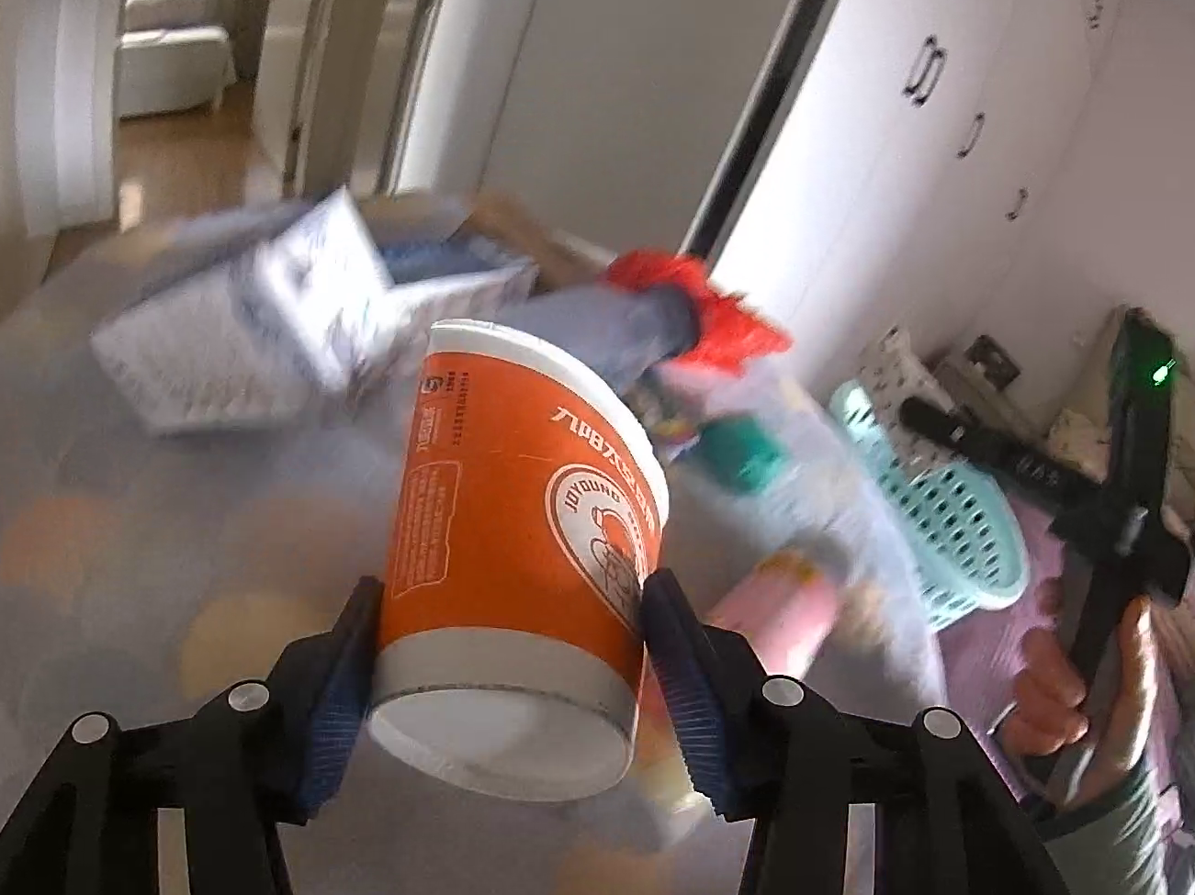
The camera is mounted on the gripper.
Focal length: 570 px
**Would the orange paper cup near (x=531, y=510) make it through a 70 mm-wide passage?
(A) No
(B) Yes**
B

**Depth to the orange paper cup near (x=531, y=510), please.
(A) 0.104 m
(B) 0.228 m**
A

